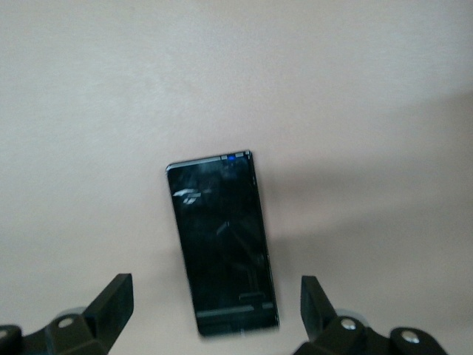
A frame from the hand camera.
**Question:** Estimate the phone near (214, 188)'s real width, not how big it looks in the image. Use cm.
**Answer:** 7.1 cm.

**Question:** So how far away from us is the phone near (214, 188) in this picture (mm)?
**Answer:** 234 mm.

